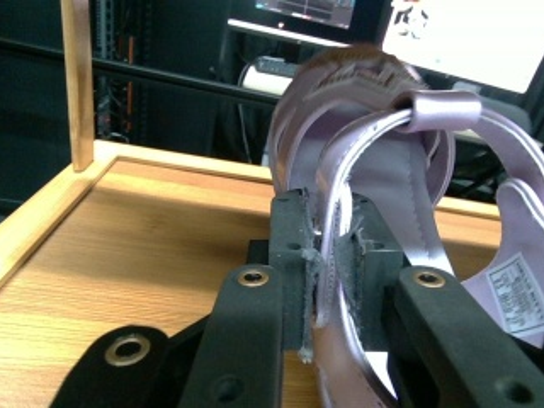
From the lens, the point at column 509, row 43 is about 1.40 metres away.
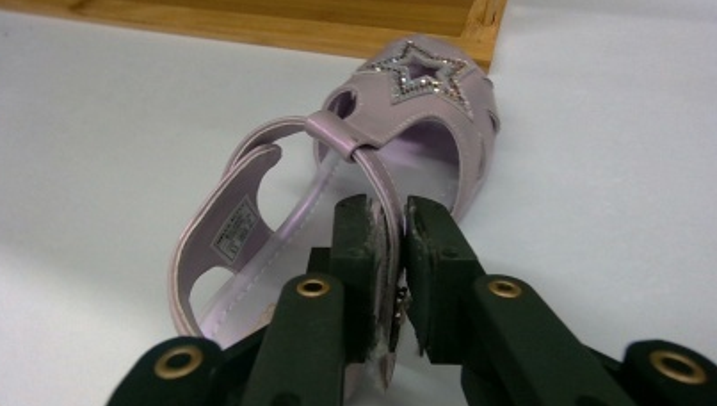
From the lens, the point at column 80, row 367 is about 0.14 metres away.
